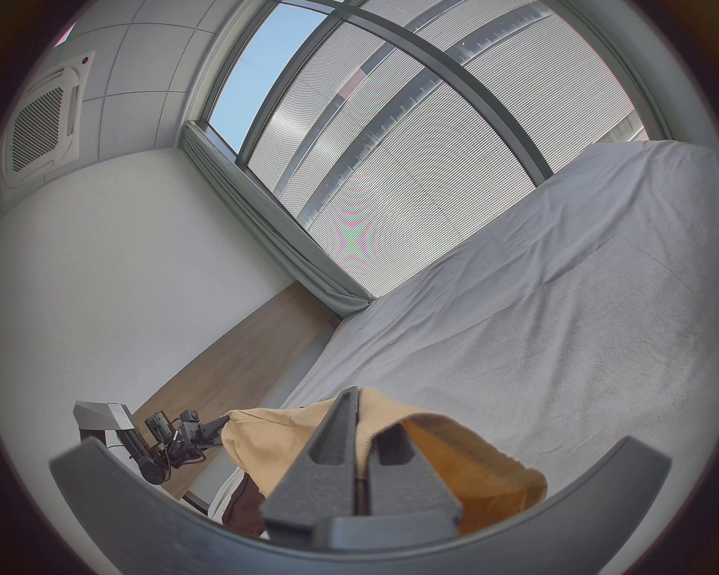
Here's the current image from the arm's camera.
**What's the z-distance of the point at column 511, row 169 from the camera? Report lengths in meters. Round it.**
0.80 m

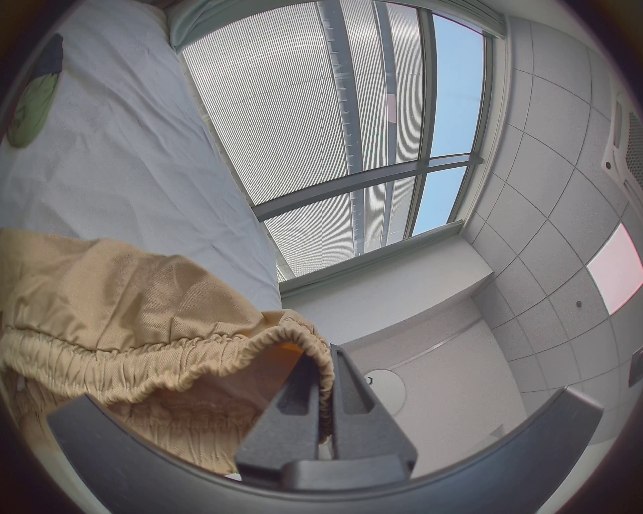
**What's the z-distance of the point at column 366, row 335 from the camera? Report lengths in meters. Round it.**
1.76 m

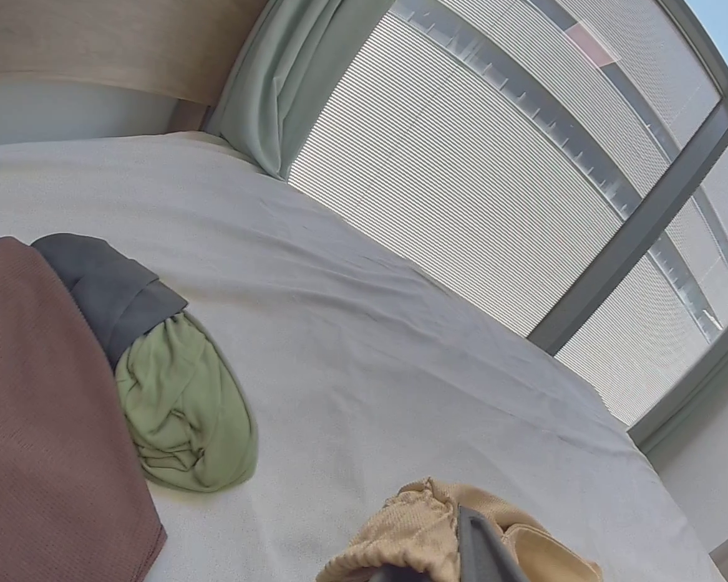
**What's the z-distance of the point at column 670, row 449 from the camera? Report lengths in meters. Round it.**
1.18 m

